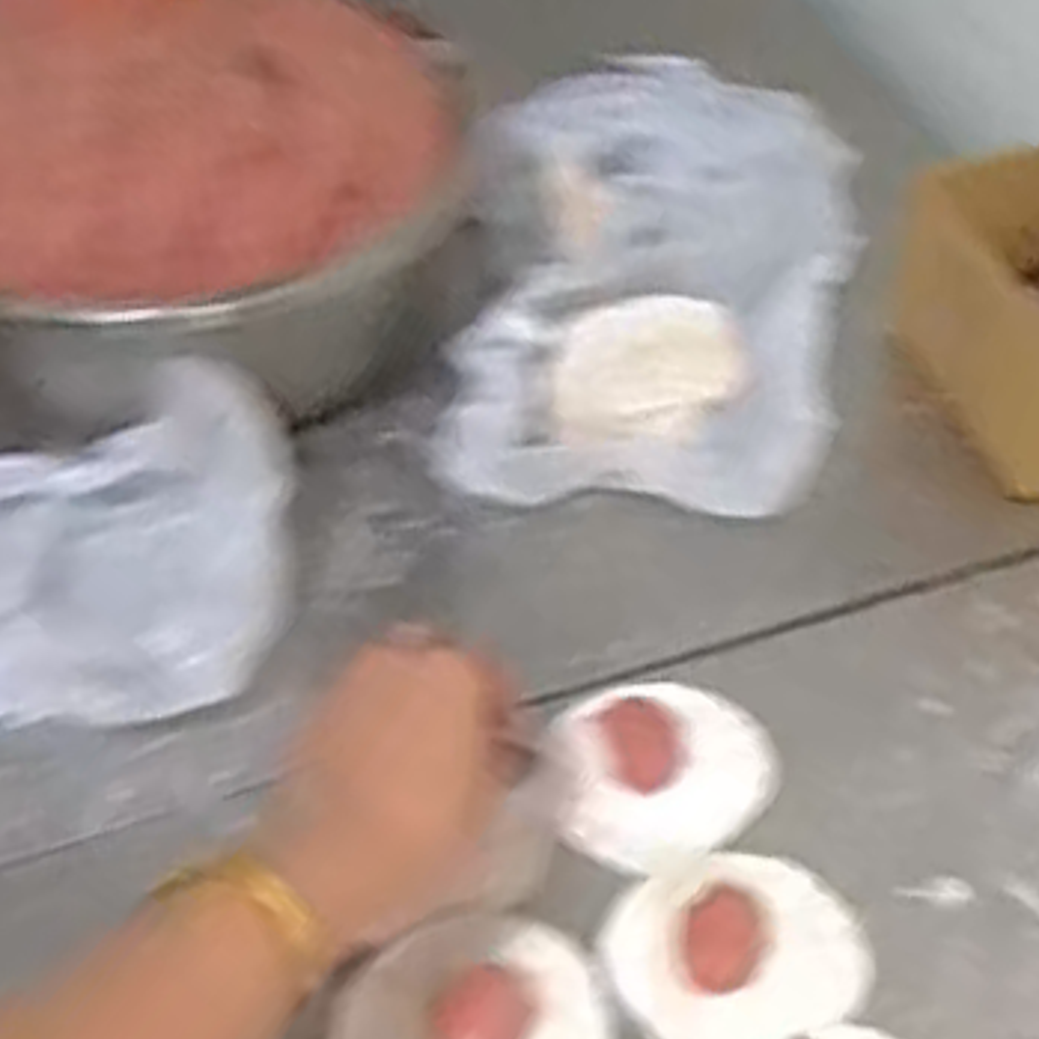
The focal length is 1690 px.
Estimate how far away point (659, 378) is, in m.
0.75
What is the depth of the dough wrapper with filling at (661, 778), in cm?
66.2
